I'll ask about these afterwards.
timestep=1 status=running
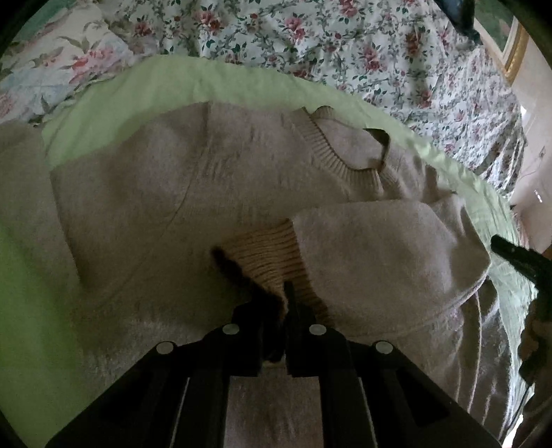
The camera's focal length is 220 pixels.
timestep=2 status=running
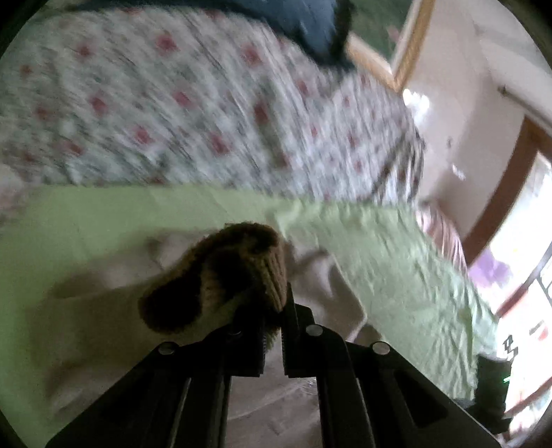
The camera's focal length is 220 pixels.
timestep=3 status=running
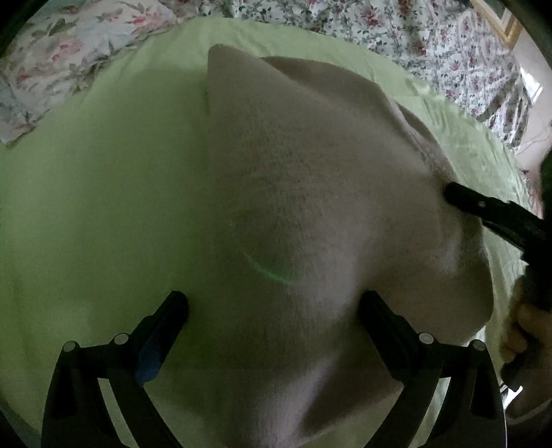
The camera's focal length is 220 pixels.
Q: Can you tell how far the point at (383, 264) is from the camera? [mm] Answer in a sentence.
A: Measured from the camera, the point at (383, 264) is 112 mm away.
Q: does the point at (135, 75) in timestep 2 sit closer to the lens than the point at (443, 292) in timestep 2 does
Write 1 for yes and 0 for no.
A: 1
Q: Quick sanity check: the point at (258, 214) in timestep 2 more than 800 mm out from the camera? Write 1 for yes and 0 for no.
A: 0
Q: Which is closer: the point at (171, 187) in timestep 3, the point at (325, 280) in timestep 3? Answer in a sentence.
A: Of the point at (171, 187) in timestep 3 and the point at (325, 280) in timestep 3, the shallower in depth is the point at (325, 280) in timestep 3.
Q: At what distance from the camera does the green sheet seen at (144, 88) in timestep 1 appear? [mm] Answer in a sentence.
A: The distance between the lens and the green sheet seen at (144, 88) in timestep 1 is 207 mm.
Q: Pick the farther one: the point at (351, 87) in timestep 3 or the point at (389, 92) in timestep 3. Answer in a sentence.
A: Between the point at (351, 87) in timestep 3 and the point at (389, 92) in timestep 3, the object deeper in the scene is the point at (389, 92) in timestep 3.
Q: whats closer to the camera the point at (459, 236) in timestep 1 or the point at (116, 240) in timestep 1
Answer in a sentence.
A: In the comparison between the point at (459, 236) in timestep 1 and the point at (116, 240) in timestep 1, the closer to the camera is the point at (116, 240) in timestep 1.
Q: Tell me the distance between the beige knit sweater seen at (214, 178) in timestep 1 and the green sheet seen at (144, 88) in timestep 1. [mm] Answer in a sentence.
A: The green sheet seen at (144, 88) in timestep 1 lies at a distance from the beige knit sweater seen at (214, 178) in timestep 1 of about 201 mm.
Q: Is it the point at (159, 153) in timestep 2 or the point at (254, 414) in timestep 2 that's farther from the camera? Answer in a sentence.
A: As for the point at (159, 153) in timestep 2 and the point at (254, 414) in timestep 2, the farther away is the point at (159, 153) in timestep 2.
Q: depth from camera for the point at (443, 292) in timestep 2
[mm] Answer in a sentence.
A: From the lens, the point at (443, 292) in timestep 2 is about 462 mm away.
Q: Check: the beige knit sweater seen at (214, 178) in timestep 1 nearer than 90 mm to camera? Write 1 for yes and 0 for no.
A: 0
